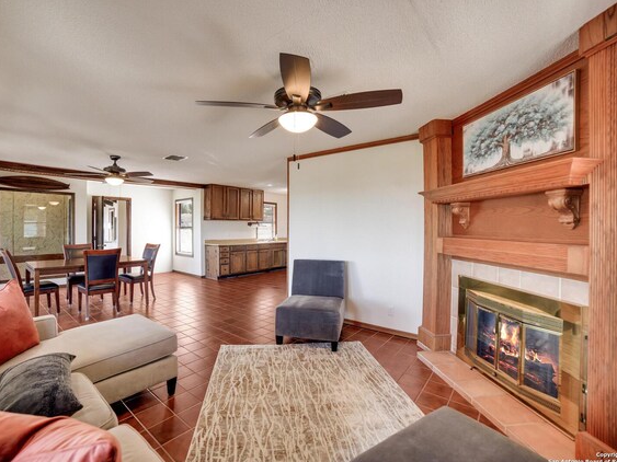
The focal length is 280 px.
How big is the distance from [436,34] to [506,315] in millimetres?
2007

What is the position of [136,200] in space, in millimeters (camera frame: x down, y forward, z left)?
(-763, 6902, 4399)

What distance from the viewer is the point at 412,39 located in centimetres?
165

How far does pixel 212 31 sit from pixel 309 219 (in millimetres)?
2747

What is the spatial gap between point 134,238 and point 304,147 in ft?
18.1

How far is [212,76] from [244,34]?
0.52 metres

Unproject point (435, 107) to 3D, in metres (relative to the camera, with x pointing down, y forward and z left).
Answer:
(-1.09, 2.59, -1.11)

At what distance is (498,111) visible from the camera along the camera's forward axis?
235 cm

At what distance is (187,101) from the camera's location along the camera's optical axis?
91.9 inches

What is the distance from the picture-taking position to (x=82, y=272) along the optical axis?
419 centimetres

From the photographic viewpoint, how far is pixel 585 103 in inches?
69.5

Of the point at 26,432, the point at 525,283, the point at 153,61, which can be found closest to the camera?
the point at 26,432

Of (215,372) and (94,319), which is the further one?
(94,319)

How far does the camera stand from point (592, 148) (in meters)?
1.61

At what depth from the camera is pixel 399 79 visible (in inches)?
81.9

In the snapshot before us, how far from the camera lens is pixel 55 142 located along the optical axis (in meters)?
3.32

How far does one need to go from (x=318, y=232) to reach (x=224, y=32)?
2758mm

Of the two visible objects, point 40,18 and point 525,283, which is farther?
point 525,283

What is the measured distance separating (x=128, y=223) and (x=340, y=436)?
699 centimetres

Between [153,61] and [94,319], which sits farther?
[94,319]

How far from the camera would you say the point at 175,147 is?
3679 mm

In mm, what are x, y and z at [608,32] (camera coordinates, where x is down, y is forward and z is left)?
(-994, 1514, -1491)

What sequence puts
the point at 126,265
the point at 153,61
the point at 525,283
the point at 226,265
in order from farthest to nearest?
1. the point at 226,265
2. the point at 126,265
3. the point at 525,283
4. the point at 153,61
